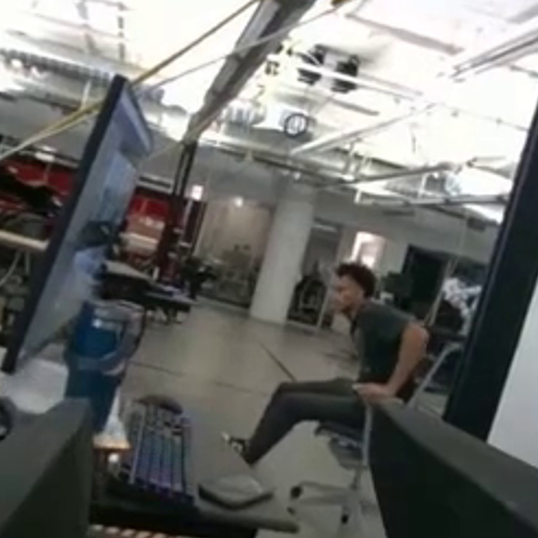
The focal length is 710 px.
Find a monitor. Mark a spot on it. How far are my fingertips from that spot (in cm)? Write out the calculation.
Where the fingertips would meet: pixel (236, 430), depth ≈ 11.0 cm
Monitor: pixel (84, 224), depth ≈ 100.3 cm
Forward = object depth − fingertip depth = 100.3 − 11.0 = 89.3 cm
Right of the fingertips ≈ -13.2 cm
Down from the fingertips ≈ -13.5 cm
Straight-line distance = √(forward² + right² + down²) = √(89.3² + (-13.2)² + (-13.5)²) = 91.3 cm
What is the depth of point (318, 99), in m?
5.163
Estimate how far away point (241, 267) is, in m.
5.358
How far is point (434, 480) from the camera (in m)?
0.083
